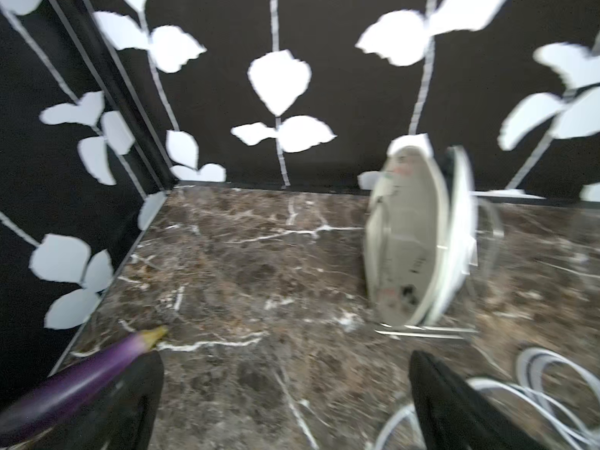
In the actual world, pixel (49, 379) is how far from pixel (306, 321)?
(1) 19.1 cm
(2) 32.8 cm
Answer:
(2) 32.8 cm
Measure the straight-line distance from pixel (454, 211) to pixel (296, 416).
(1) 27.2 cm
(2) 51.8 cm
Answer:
(1) 27.2 cm
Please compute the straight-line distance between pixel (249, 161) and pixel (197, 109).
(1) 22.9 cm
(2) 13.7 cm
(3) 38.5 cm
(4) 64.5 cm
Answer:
(2) 13.7 cm
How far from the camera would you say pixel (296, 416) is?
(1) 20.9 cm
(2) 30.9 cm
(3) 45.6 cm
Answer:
(2) 30.9 cm
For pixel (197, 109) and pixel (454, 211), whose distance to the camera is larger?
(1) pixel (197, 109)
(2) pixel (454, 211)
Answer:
(1) pixel (197, 109)
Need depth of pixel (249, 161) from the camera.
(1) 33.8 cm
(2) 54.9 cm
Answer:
(2) 54.9 cm
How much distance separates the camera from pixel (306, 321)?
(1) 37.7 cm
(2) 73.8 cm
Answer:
(1) 37.7 cm
